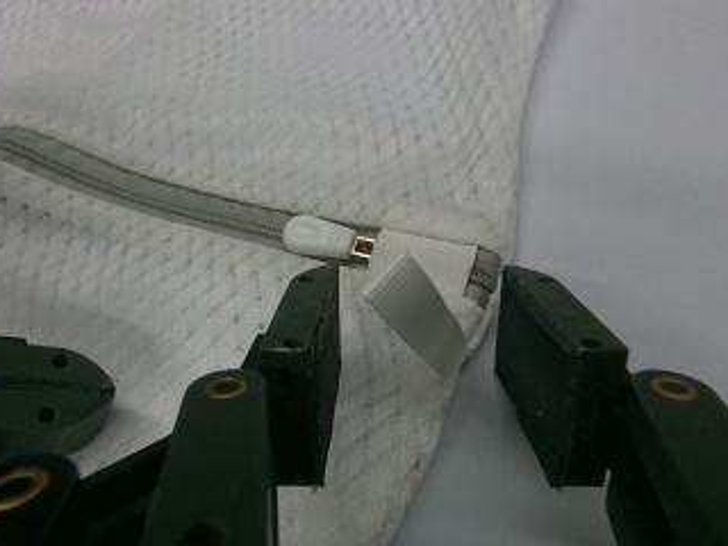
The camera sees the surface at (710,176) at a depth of 13 centimetres.
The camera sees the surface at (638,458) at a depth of 6 centimetres.
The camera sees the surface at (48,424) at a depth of 11 centimetres.
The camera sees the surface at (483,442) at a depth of 10 centimetres.
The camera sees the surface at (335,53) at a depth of 17 centimetres.
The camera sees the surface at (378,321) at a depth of 12 centimetres.
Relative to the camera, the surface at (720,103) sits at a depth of 14 centimetres.
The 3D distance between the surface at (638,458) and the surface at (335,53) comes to 16 centimetres.
